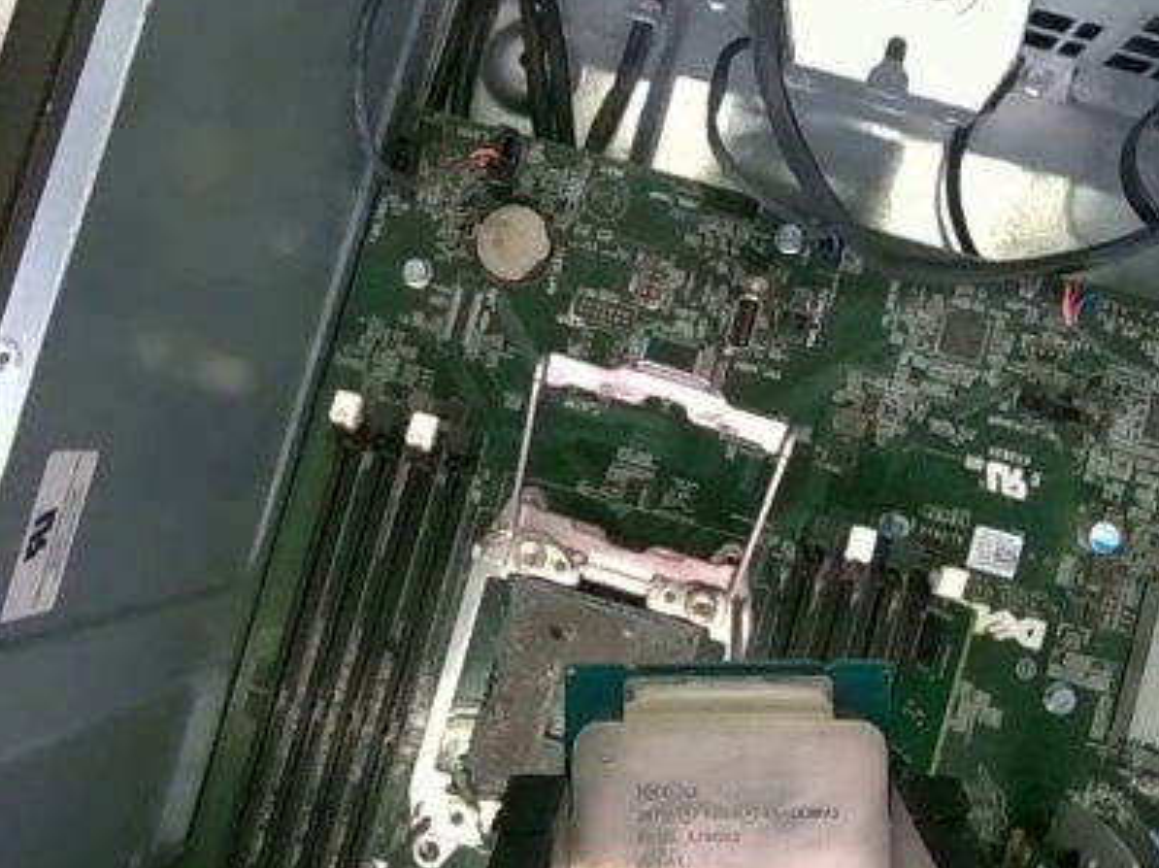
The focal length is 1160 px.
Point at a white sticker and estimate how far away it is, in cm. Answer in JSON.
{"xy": [48, 537], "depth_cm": 20.0}
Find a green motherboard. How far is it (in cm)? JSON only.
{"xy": [1017, 519], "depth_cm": 30.5}
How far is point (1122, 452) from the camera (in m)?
0.306
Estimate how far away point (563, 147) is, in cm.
31.5
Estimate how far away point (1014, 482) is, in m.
0.305
